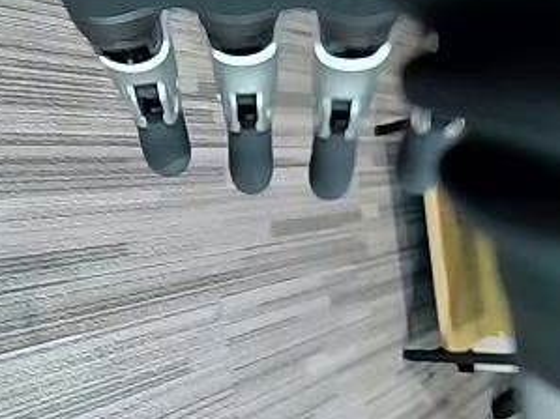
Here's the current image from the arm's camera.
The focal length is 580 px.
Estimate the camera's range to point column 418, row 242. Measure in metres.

It's about 1.409 metres away.

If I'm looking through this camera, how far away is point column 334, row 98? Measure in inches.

Maybe 5.5 inches.

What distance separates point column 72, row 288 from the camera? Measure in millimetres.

The camera is 738 millimetres from point column 72, row 288.

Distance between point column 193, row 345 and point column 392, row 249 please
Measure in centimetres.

Best guess: 59.9 centimetres.

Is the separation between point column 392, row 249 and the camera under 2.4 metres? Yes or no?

Yes

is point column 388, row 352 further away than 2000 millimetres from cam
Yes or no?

No

